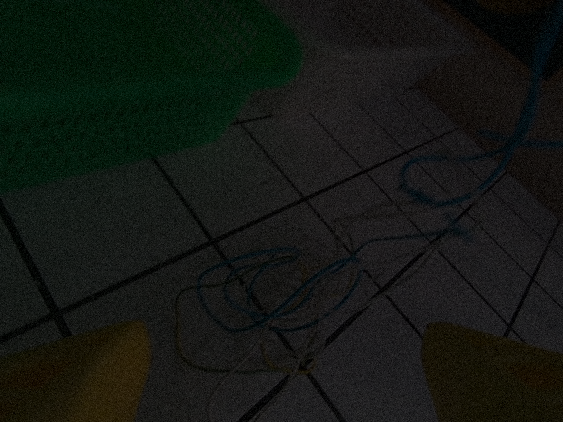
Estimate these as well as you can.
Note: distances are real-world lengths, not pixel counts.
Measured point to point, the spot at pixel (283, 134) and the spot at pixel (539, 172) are 46.5 centimeters apart.
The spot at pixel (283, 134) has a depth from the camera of 35.1 centimeters.
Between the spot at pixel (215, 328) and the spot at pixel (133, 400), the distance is 12.4 centimeters.
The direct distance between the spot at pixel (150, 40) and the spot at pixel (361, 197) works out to 25.9 centimeters.
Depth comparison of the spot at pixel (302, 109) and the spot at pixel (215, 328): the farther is the spot at pixel (302, 109).
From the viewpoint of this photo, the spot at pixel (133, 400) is 8.5 centimeters away.
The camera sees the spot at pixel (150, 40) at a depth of 33.9 centimeters.
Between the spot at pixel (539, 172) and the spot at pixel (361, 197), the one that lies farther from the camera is the spot at pixel (539, 172).
